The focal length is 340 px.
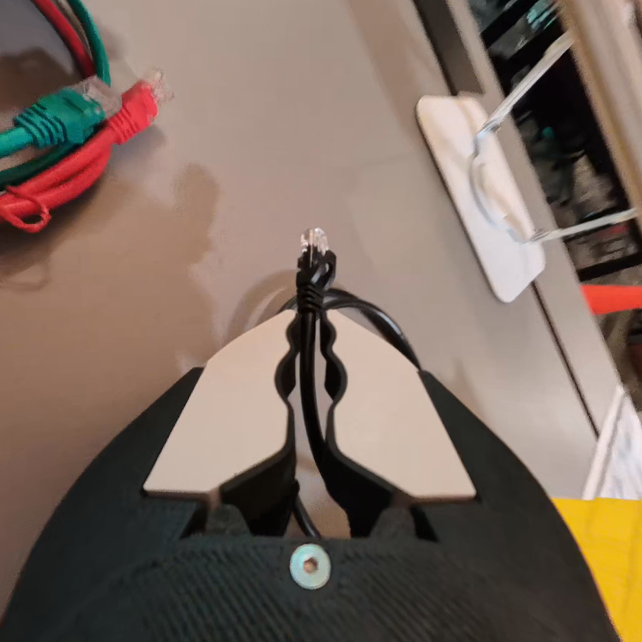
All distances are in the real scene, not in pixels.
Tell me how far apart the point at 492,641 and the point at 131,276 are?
0.527 feet

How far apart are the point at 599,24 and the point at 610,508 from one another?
0.33 meters

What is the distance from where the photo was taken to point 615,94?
238 millimetres

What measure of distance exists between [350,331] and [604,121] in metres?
0.28

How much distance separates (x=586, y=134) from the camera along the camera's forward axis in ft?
5.82

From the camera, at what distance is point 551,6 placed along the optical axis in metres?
1.55

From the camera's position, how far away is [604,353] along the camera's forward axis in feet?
1.71

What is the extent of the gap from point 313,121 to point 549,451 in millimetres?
374

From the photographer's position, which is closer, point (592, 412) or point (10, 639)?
point (10, 639)

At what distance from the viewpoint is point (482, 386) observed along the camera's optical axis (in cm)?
29.7

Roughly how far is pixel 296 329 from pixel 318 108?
8.14 inches

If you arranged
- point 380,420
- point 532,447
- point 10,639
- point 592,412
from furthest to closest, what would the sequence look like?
point 592,412 > point 532,447 > point 380,420 > point 10,639

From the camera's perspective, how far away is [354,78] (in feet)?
0.96

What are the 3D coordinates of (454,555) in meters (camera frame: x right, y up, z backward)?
(0.021, -0.037, -0.052)

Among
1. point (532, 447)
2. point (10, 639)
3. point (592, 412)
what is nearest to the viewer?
point (10, 639)

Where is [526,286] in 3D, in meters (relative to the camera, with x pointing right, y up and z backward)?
(0.241, 0.039, -0.407)

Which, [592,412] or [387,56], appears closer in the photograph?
[387,56]

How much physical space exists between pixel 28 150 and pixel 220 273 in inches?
3.47

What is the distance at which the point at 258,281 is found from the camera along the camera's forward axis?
0.610 feet

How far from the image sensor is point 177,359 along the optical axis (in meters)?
0.15

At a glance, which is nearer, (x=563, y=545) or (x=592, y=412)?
(x=563, y=545)

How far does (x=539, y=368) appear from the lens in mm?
375

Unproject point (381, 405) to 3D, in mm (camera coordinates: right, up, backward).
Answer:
(15, -22, -84)
